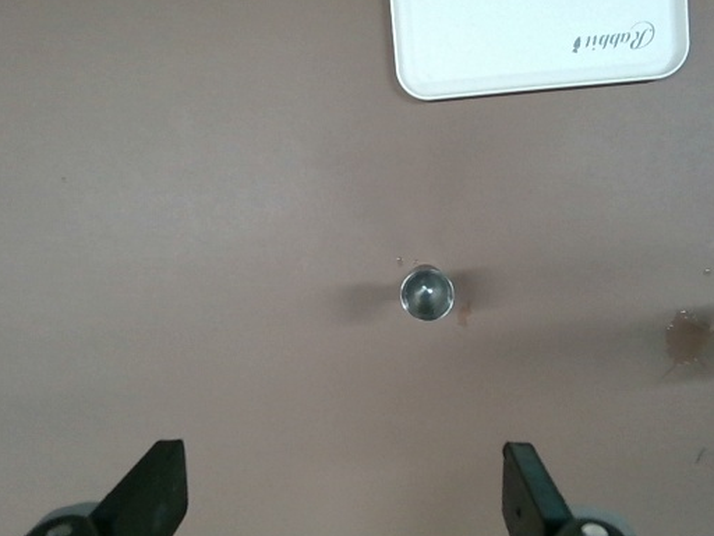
Depth to the jigger at (424, 293), please. I need it in inches.
About 19.1 inches from the camera.
What depth would a depth sensor at the camera report for point (544, 429)? I need it in inches.
The depth is 23.7 inches.
What's the distance to point (378, 77) from the camera position? I need it in inches.
Around 22.9 inches.
If you measured straight from point (318, 56) to the jigger at (424, 293) with a ruler, what would you get? I need it in inches.
11.4 inches
I want to know how far point (389, 351) is from the camera. I need it in inches.
23.9 inches from the camera.
